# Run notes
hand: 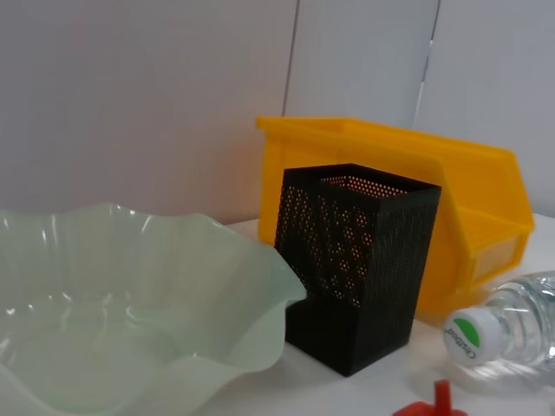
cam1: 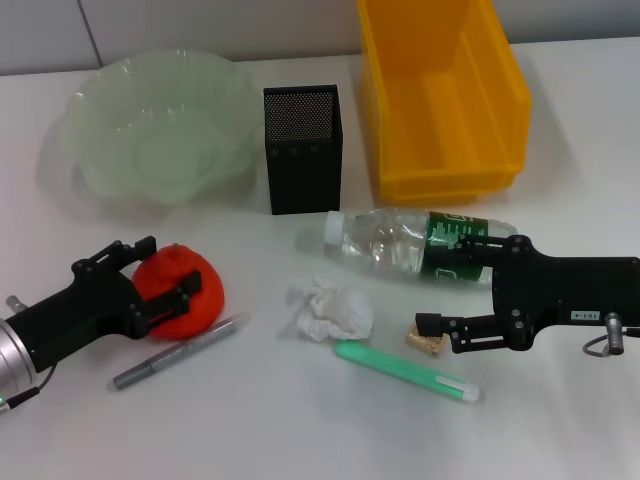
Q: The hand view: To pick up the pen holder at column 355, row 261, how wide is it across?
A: 90 mm
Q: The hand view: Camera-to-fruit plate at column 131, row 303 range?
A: 350 mm
